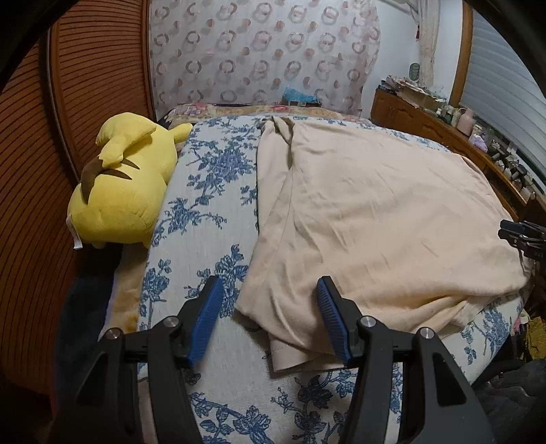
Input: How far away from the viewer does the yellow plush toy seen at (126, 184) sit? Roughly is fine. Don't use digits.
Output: Three hundred thirty-three millimetres.
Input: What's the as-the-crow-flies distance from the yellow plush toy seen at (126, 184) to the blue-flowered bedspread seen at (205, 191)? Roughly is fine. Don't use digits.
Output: Two hundred fifty-nine millimetres.
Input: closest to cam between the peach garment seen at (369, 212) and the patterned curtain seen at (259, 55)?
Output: The peach garment.
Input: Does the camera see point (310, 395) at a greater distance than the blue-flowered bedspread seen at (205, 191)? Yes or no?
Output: No.
